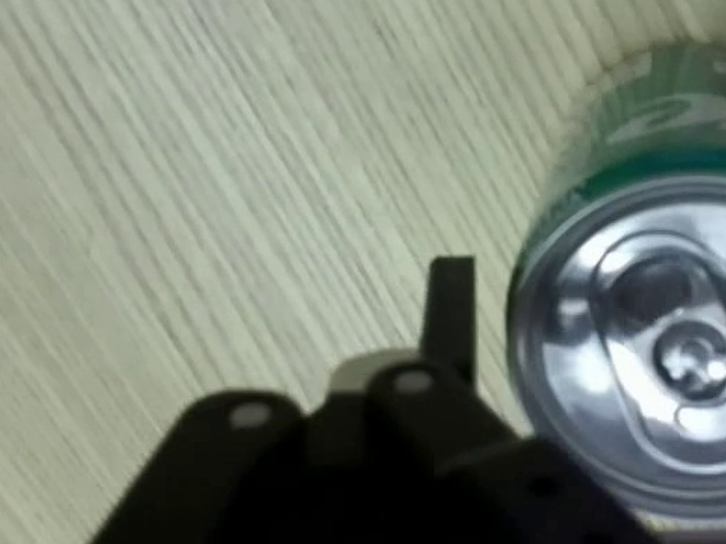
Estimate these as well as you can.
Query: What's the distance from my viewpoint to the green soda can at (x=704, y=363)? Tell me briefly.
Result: That's 142 mm.
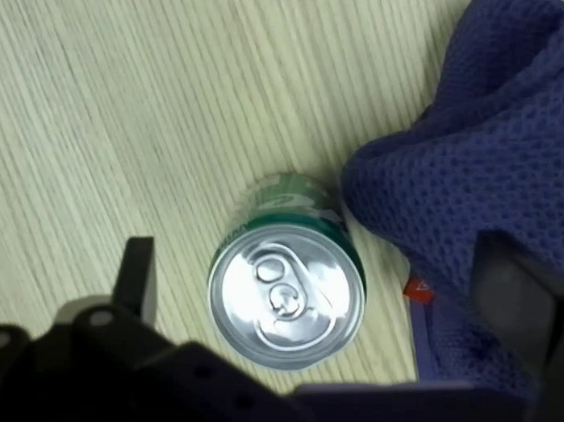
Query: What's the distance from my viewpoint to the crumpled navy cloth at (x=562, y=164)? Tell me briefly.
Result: That's 228 mm.
